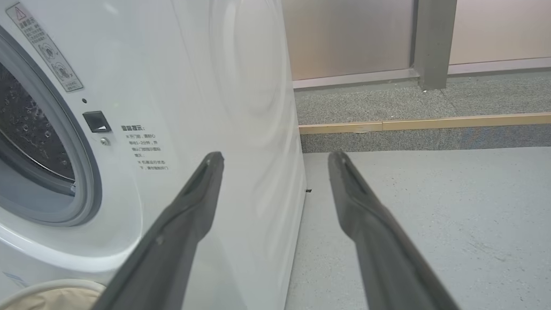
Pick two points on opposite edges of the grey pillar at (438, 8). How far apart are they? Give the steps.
True size ≈ 12.8 cm
Opposite edges: (416, 7), (455, 9)
Size in the image = √((455 − 416)² + (9 − 7)²) = 39 px
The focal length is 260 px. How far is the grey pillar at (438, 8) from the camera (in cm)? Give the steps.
Depth = focal length × true size ÷ size in the image = 260 × 12.8 ÷ 39 = 85.3 cm
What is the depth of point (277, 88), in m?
0.515
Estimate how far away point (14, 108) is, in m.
0.438
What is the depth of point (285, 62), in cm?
59.8
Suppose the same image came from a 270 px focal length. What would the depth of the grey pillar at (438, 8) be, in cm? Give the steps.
Depth = focal length × true size ÷ size in the image = 270 × 12.8 ÷ 39 = 88.6 cm
